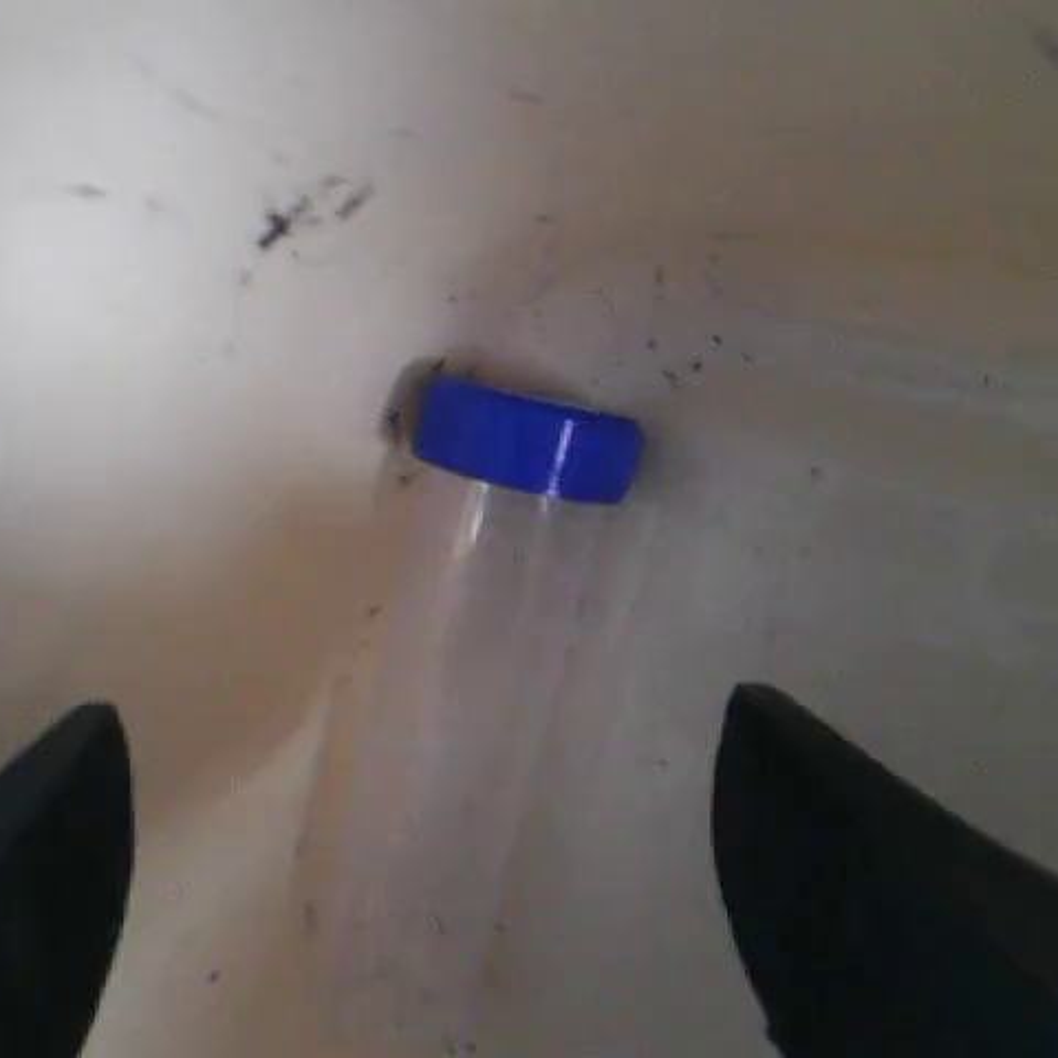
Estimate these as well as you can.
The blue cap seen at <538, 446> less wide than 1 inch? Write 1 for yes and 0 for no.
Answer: 1
